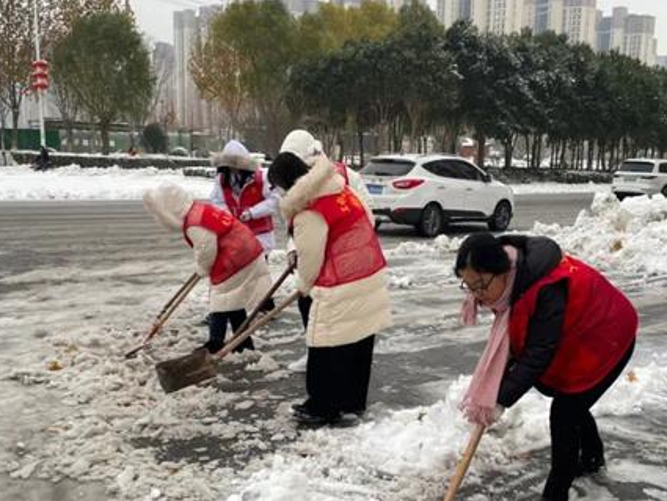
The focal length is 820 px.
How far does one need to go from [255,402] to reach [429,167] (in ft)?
34.4

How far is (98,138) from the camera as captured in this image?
155 ft

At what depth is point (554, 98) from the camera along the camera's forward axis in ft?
121

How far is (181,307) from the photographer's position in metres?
7.74

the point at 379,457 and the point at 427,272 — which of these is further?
the point at 427,272

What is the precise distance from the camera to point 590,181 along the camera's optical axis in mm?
41271

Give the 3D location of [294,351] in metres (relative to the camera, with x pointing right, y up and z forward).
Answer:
(-0.30, -0.77, 6.27)

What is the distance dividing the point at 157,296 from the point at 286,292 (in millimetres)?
1291

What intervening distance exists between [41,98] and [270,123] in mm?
13123

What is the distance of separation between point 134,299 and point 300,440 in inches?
165

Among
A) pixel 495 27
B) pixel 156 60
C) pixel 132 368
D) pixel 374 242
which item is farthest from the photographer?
pixel 495 27

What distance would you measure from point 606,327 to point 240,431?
83.6 inches

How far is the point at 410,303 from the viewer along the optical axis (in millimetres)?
8300

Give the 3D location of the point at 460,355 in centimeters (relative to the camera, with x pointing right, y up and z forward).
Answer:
(98, -81, 624)

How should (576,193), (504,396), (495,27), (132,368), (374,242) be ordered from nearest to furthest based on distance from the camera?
1. (504,396)
2. (374,242)
3. (132,368)
4. (576,193)
5. (495,27)

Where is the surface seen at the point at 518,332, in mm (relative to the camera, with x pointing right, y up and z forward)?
(728, -320, 3182)

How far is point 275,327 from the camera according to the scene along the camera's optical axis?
23.3 feet

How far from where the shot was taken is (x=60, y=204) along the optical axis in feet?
64.9

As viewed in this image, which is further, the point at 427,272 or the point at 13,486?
the point at 427,272

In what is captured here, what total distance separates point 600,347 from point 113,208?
17157 mm

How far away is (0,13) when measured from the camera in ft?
123

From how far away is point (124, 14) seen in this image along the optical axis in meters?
35.9

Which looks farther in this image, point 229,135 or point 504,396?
point 229,135
